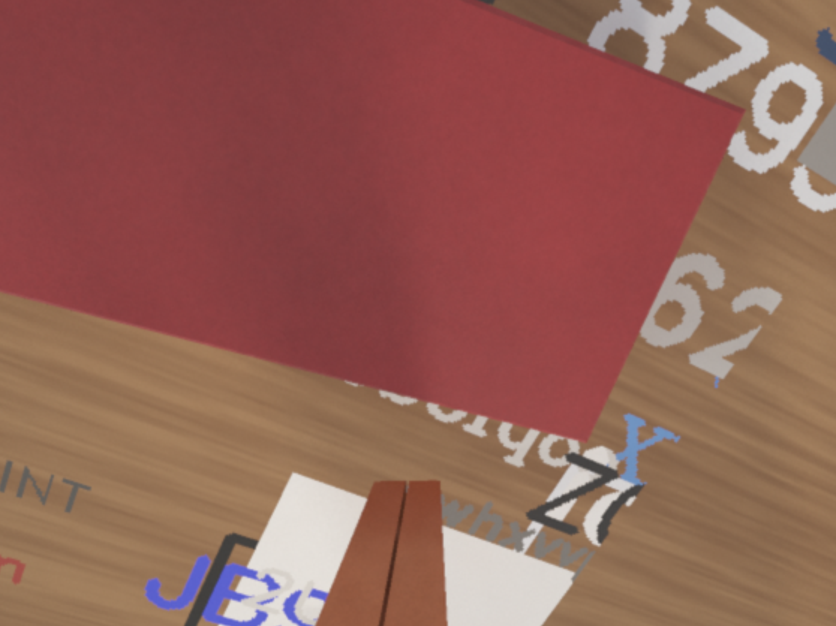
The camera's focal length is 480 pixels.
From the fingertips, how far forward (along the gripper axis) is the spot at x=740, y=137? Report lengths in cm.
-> 1.5 centimetres.
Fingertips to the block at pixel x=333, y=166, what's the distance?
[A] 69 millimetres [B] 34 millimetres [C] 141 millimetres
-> [A]
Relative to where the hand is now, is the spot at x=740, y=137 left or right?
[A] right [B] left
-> [A]
